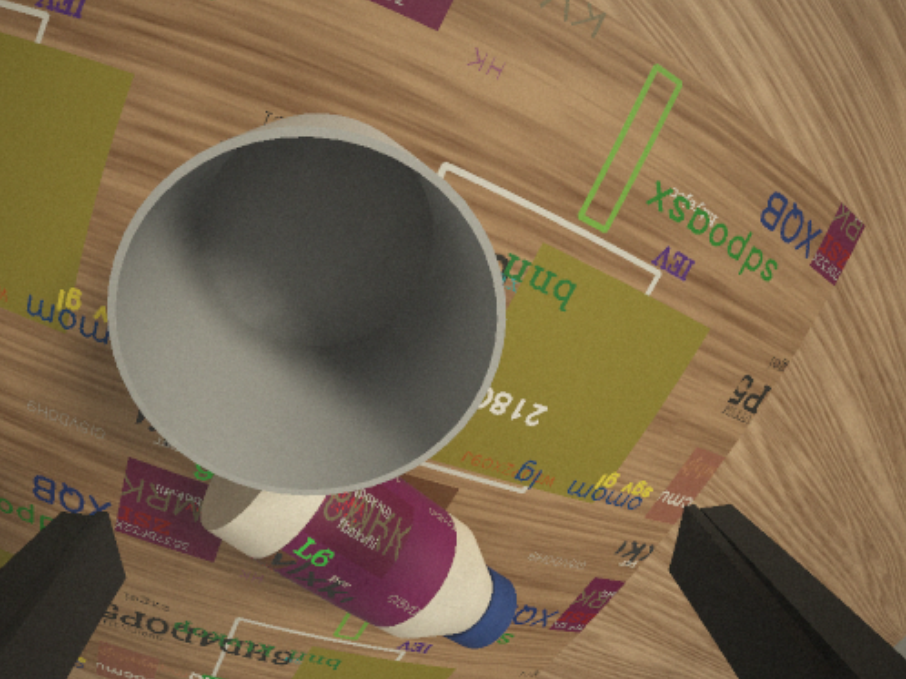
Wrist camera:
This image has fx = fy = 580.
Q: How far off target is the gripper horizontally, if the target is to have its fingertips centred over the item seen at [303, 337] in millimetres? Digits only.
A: 31
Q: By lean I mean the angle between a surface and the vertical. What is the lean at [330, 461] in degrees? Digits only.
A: 2
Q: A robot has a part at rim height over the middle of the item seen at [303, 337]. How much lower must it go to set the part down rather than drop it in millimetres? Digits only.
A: 59
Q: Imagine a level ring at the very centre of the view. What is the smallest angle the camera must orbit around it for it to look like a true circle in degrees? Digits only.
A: 28
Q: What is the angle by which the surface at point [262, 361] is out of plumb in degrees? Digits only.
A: 2
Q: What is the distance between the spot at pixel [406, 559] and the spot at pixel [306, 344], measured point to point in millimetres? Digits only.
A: 66
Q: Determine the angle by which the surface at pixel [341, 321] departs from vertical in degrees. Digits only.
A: 90
